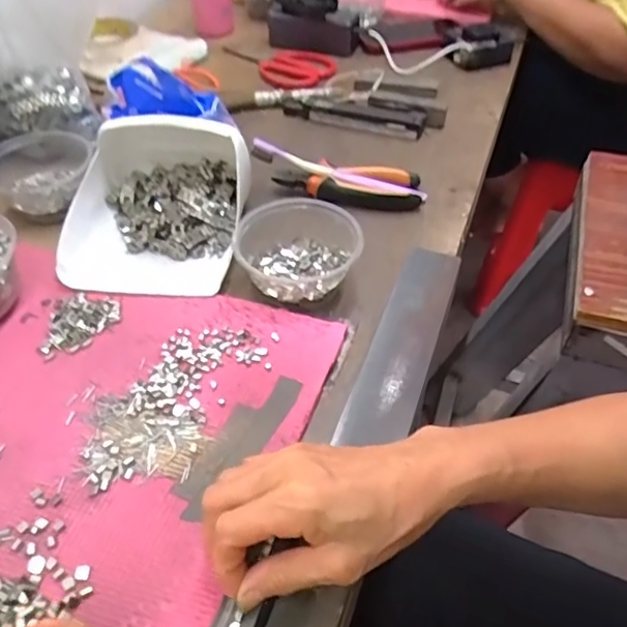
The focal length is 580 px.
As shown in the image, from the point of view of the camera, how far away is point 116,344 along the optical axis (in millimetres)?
462

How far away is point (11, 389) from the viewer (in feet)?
1.419

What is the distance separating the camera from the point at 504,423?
352mm

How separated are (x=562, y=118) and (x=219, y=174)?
0.785 meters

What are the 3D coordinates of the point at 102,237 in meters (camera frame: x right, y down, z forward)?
(-0.197, -0.071, 0.547)

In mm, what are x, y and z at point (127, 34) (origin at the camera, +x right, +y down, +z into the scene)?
(-265, -399, 836)

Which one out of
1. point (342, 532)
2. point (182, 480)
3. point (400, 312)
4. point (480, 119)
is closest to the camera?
point (342, 532)

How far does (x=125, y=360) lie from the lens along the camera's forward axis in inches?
17.71

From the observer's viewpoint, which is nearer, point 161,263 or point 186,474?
point 186,474

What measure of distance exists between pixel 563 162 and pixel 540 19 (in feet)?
1.299

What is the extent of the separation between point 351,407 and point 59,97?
47.0cm

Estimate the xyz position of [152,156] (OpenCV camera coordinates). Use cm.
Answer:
(-16.4, -16.0, 59.5)

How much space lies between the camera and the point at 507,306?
0.943 m

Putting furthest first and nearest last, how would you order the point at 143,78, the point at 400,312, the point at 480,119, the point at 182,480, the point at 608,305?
the point at 480,119 → the point at 143,78 → the point at 608,305 → the point at 400,312 → the point at 182,480

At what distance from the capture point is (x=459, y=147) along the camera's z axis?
69.1 cm

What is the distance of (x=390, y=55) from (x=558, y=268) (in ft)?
1.276

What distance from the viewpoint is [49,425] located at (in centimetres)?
41.2

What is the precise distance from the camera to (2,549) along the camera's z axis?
1.147 feet

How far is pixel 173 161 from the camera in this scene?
1.966ft

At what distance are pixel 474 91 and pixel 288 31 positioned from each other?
11.60 inches

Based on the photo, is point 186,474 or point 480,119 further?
point 480,119

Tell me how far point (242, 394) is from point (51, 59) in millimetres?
477

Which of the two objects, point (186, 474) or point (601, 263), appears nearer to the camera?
point (186, 474)
